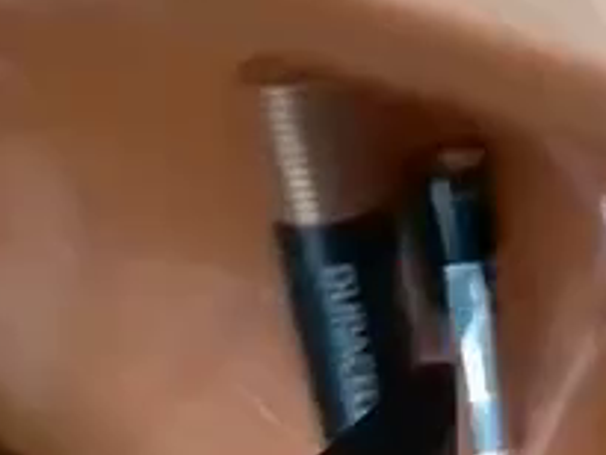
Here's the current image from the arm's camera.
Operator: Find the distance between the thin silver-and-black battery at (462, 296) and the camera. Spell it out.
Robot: thirteen centimetres
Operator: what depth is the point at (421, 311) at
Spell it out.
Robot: fourteen centimetres
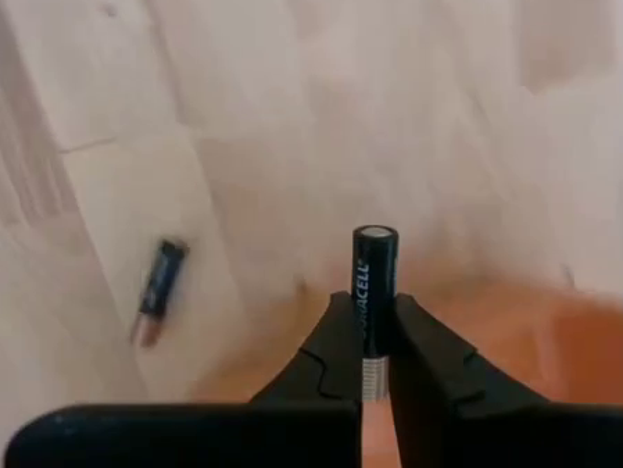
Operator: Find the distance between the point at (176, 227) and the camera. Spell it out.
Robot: seventeen centimetres
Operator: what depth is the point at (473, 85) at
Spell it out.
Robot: eighteen centimetres
